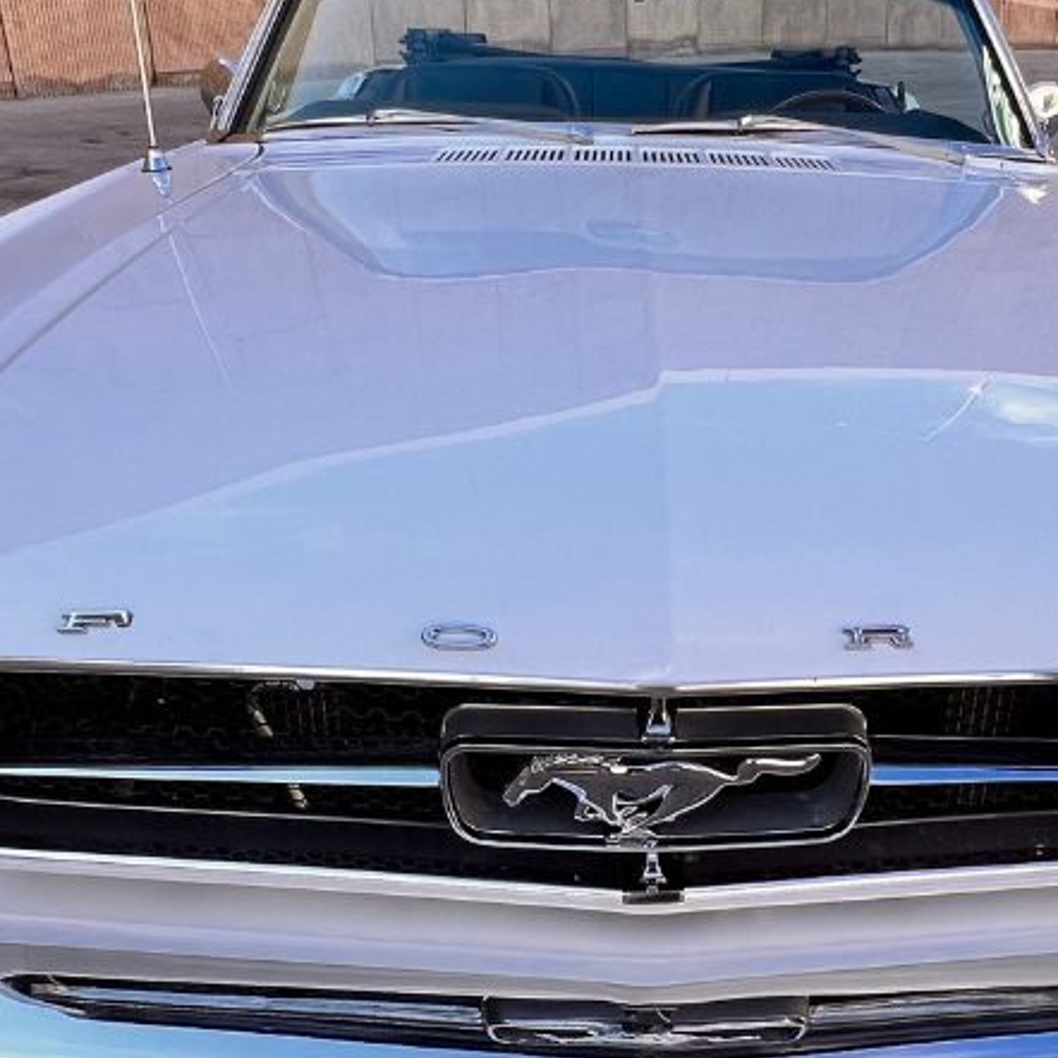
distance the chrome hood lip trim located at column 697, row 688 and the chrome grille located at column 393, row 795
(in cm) 29.1
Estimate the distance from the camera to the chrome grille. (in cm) 111.6
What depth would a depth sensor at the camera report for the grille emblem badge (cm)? 105.5
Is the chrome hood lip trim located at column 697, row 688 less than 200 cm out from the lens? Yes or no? yes
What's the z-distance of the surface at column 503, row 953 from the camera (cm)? 107.4
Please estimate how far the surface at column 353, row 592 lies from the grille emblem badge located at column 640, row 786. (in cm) 24.9
